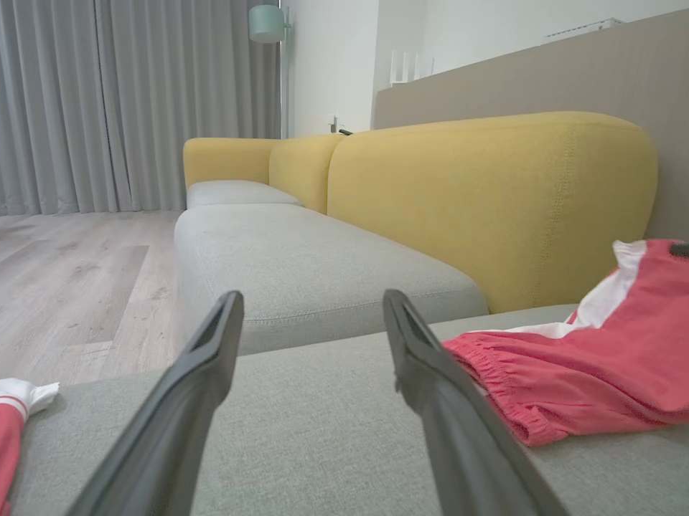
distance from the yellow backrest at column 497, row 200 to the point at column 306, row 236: 0.45 m.
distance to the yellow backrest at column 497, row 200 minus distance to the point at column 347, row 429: 0.52 m.
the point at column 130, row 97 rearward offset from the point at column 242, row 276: 2.30 m.
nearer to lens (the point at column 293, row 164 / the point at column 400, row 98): The point at column 400, row 98.
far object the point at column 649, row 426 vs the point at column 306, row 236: The point at column 306, row 236.
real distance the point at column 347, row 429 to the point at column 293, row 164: 1.97 m.
